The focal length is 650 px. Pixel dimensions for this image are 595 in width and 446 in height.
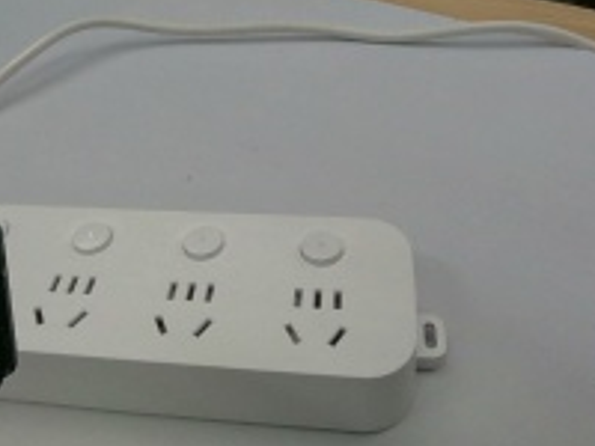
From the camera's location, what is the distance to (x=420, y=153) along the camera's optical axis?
1.032 feet

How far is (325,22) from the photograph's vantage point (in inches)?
16.56

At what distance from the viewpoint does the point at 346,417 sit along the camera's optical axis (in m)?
0.204

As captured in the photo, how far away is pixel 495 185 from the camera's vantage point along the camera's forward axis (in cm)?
29.5

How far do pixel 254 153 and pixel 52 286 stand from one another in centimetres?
13.2

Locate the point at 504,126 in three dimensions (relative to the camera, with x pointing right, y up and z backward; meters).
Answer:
(0.102, 0.048, -0.329)

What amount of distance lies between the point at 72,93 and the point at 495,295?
256 mm

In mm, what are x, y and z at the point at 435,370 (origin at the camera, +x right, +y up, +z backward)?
(47, -50, -227)

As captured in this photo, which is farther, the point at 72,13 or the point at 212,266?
the point at 72,13

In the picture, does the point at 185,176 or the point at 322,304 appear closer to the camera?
the point at 322,304

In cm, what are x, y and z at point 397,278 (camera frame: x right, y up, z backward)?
(3.2, -1.8, -21.7)

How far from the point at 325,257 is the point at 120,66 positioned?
9.04 inches

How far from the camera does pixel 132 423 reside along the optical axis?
0.695ft

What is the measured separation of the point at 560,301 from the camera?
248 millimetres

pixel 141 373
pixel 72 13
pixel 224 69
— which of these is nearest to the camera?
pixel 141 373

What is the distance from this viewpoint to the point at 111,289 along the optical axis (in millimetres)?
214

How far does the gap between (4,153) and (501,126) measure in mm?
253

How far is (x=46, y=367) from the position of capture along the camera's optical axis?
0.659ft

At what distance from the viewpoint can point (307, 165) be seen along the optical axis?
1.018ft

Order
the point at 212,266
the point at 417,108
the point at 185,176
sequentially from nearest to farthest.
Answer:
the point at 212,266 → the point at 185,176 → the point at 417,108

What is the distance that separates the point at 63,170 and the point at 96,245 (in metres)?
0.099

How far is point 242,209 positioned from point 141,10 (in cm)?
23.3

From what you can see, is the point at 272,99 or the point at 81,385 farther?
the point at 272,99
